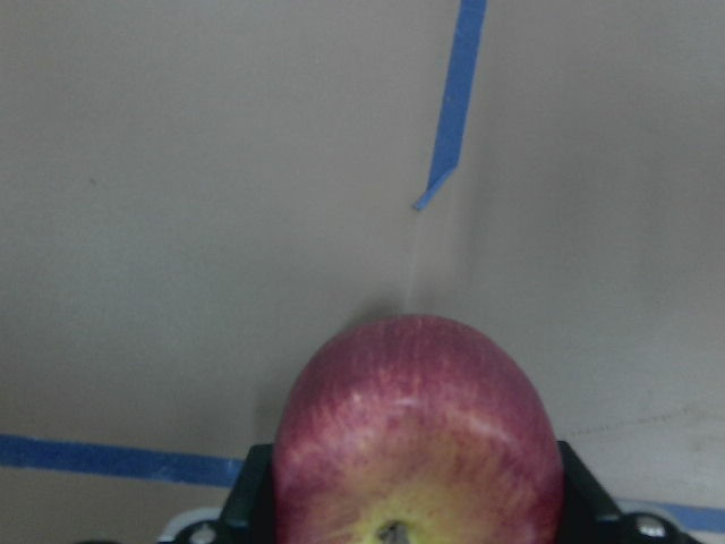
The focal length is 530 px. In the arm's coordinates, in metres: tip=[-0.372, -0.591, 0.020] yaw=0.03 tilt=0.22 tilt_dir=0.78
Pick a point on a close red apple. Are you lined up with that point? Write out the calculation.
Close red apple: pixel (416, 441)
Where the gripper would land: (406, 462)
Offset right in the picture ≈ -0.005 m
Offset up in the picture ≈ 0.016 m
Picture right, in the arm's axes = (cos(yaw), sin(yaw)) = (cos(0.03), sin(0.03)) = (1.000, 0.030)
Picture up, in the arm's axes = (-sin(yaw), cos(yaw)) = (-0.030, 1.000)
Move = offset right · picture right + offset up · picture up = -0.005 · (1.000, 0.030) + 0.016 · (-0.030, 1.000) = (-0.005, 0.016) m
New position = tip + move = (-0.372, -0.591) + (-0.005, 0.016) = (-0.377, -0.575) m
Length of the move = √((-0.005)² + 0.016²) = 0.017 m
Lined up (within 0.02 m)? 0.017 < 0.02, so yes
